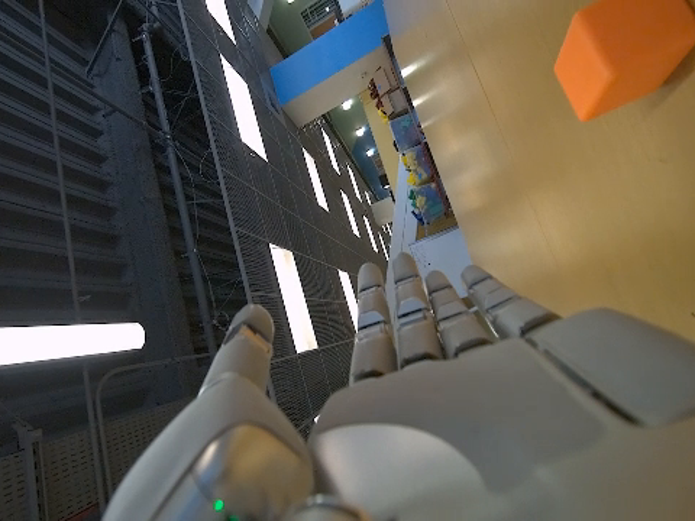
(1) Estimate the camera's range to the spot at (342, 378). Report lengths in m.
Solution: 4.1 m
(2) What's the straight distance from the spot at (168, 407) over to the spot at (649, 65), in m?
Solution: 2.4 m
(3) What's the z-distance of the spot at (84, 336) from the camera, in m?
Solution: 1.4 m
(4) What is the distance between the orange block at (626, 51) and the spot at (342, 378), measured point to point, in m?
Solution: 4.2 m
(5) The spot at (48, 359) is it farther from camera than the orange block at (626, 51)? (yes/no)
Solution: yes
(6) Report the depth value at the spot at (688, 116). Report lengths in m.
Solution: 0.2 m
(7) Find the real distance, not the image one, between the spot at (48, 359) and the spot at (688, 116). Report lengths in m.
Solution: 1.9 m
(8) What's the z-distance of the spot at (168, 407) from the camera, in m?
Solution: 1.9 m
